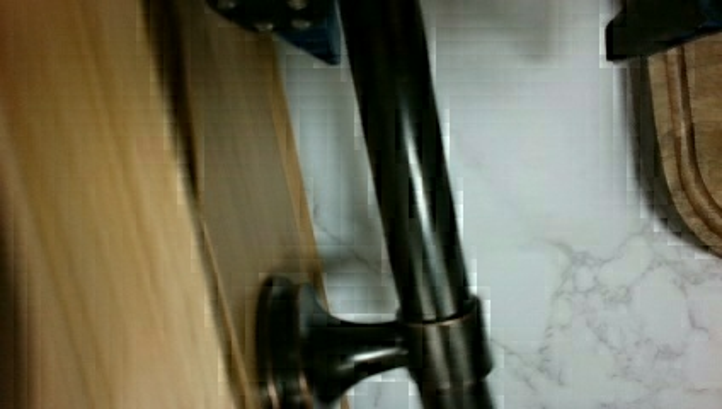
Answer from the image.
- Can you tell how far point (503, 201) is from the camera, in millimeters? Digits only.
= 230
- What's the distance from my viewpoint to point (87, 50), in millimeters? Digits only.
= 98
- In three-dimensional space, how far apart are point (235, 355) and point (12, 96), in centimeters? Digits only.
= 6.7
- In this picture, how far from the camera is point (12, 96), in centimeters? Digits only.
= 9.9
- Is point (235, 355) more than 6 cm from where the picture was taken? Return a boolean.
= True
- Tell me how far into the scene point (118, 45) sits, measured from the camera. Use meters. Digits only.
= 0.097
